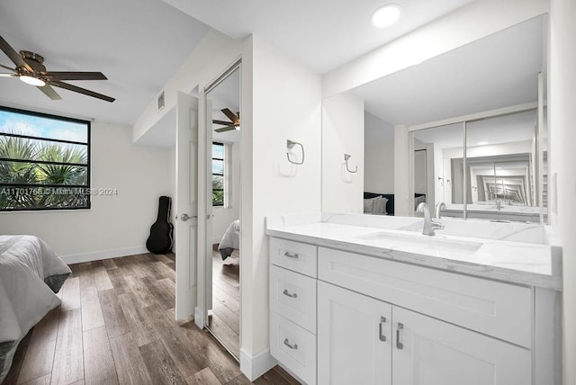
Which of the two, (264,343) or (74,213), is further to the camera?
(74,213)

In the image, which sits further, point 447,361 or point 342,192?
point 342,192

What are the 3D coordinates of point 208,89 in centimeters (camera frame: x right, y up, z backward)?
(-67, 86, -199)

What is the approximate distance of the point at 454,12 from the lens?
125 centimetres

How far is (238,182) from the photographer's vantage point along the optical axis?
1847 millimetres

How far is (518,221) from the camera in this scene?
1.17 meters

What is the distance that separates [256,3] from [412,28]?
2.96ft

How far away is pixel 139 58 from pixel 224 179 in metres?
1.48

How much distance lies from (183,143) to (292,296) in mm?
1548

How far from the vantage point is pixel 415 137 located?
1.56m

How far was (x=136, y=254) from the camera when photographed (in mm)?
4562

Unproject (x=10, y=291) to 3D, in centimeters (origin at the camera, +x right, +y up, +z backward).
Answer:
(-202, -72, -174)

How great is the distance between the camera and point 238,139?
1.77 m

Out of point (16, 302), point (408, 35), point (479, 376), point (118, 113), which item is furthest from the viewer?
point (118, 113)

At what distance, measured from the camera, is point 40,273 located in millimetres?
2291

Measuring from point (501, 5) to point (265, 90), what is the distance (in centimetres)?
123

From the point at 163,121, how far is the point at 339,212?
2.66 meters

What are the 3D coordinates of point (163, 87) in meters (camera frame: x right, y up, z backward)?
(-1.57, 1.32, -2.99)

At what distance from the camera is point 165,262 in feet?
13.2

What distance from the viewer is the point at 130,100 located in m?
3.38

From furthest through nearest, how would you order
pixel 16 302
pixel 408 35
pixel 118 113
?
pixel 118 113 → pixel 16 302 → pixel 408 35

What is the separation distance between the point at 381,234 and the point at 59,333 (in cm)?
266

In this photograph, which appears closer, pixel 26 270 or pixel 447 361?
pixel 447 361
